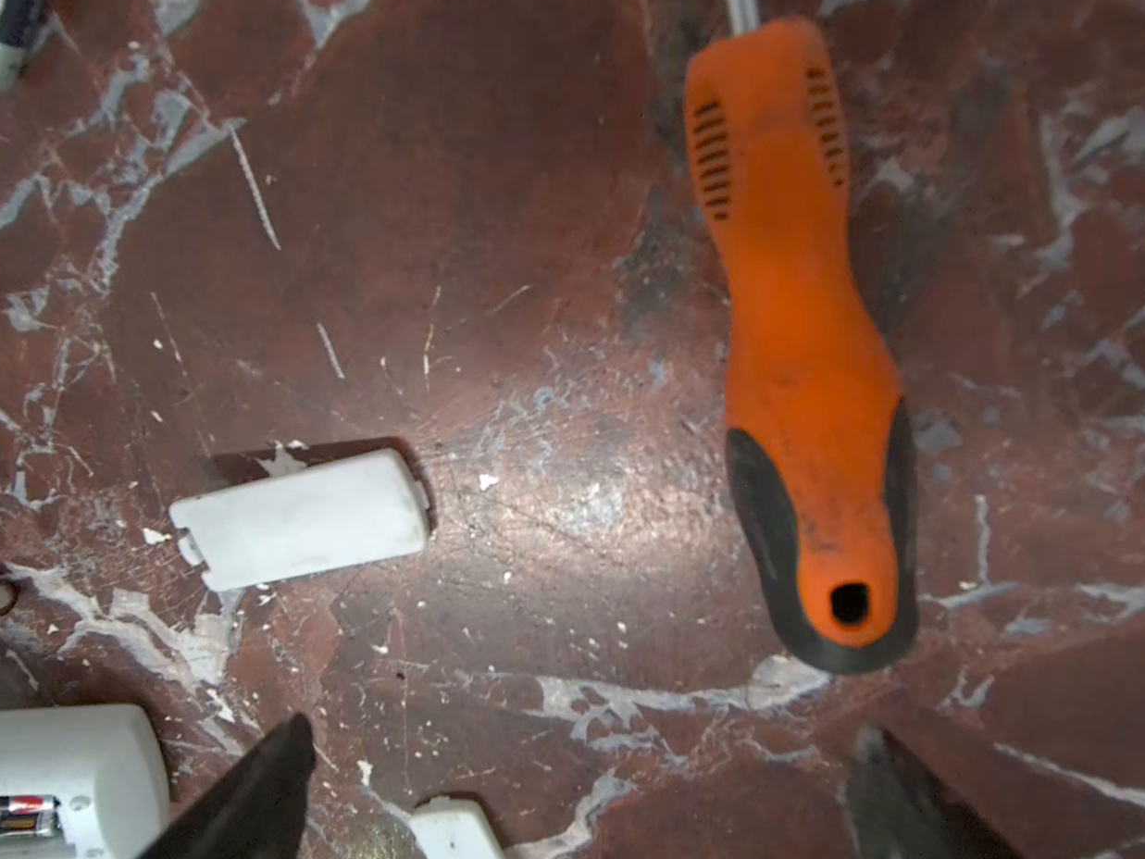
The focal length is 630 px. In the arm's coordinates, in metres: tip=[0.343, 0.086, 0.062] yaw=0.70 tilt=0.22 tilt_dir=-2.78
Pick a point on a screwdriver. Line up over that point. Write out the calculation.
Screwdriver: pixel (817, 413)
Spot straight below the gripper: (611, 538)
Error right in the image ≈ 0.035 m
Error up in the image ≈ 0.044 m
Image right, in the arm's axes = (cos(yaw), sin(yaw)) = (cos(0.70), sin(0.70)) = (0.765, 0.644)
Image up, in the arm's axes = (-sin(yaw), cos(yaw)) = (-0.644, 0.765)
Move = error right × image right + error up × image up = 0.035 × (0.765, 0.644) + 0.044 × (-0.644, 0.765) = (-0.002, 0.056) m
Goal = tip + move = (0.343, 0.086) + (-0.002, 0.056) = (0.341, 0.142) m
Distance to move = √((-0.002)² + 0.056²) = 0.056 m
Lined up already (within 0.02 m)? 0.056 ≥ 0.02, so no
